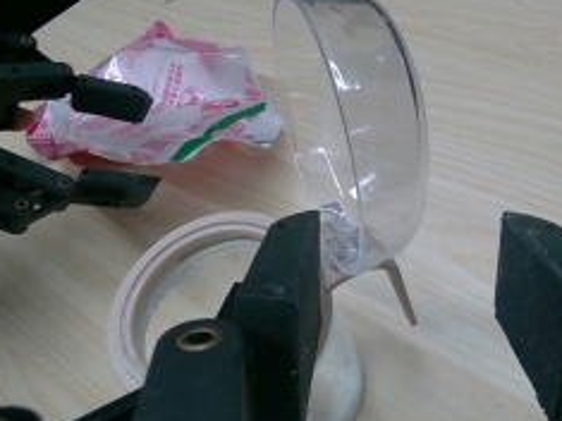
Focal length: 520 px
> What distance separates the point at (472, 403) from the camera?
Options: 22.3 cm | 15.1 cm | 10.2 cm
22.3 cm
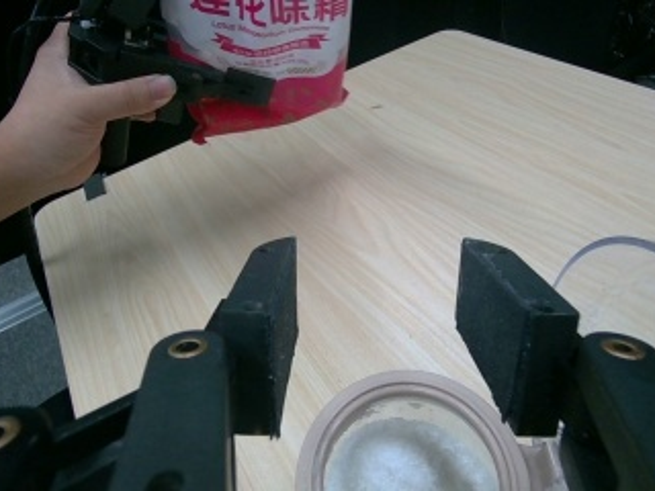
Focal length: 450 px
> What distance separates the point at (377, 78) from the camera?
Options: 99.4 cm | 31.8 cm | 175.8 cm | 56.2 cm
56.2 cm
